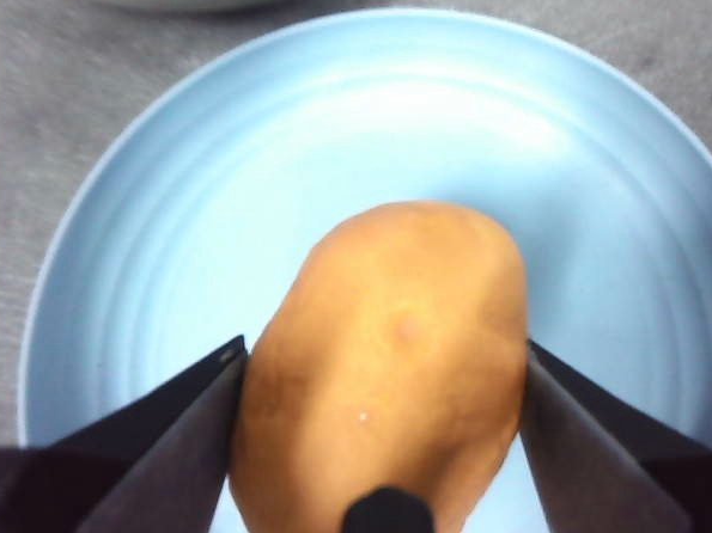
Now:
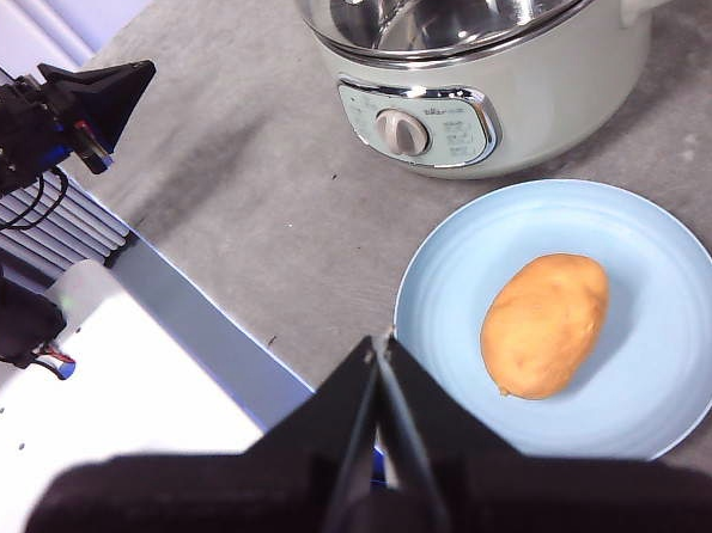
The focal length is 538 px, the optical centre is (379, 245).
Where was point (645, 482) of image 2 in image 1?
on the gripper
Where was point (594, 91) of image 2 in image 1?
out of view
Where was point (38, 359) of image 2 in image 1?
out of view
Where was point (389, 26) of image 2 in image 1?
out of view
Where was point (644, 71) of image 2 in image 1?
out of view
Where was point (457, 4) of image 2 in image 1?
out of view
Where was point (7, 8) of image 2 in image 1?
out of view
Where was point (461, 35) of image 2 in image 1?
out of view
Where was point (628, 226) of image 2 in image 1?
[551, 119]
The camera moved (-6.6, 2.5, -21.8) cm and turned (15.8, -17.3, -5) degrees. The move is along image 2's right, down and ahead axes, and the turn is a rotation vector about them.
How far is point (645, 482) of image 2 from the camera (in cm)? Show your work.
In image 1: it moves with the camera, so can't triangulate
Depth ≈ 5.5 cm
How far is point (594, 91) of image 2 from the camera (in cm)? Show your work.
In image 1: out of view, so can't triangulate
Depth ≈ 35.9 cm
